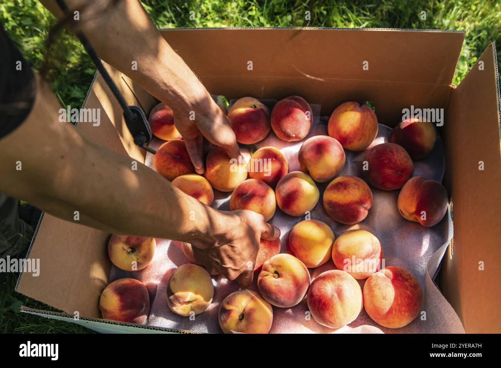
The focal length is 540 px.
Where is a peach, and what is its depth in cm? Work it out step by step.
Pixel: (392, 296)
Edge pixels: (382, 269), (403, 326)
Span in the image = sqrt((403 - 382)**2 + (326 - 269)**2) = 61 px
Real span ~ 8.2 cm
Distance from the camera = focal length * real span / span in the image = 540 * 8.2 / 61 = 72.6 cm
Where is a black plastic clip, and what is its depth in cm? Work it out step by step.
Pixel: (138, 127)
Edge pixels: (129, 106), (153, 154)
Span in the image = sqrt((153 - 129)**2 + (154 - 106)**2) = 54 px
Real span ~ 6.0 cm
Distance from the camera = focal length * real span / span in the image = 540 * 6.0 / 54 = 60.0 cm
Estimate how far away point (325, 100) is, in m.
0.91
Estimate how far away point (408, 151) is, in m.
0.87
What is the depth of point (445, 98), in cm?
85.1
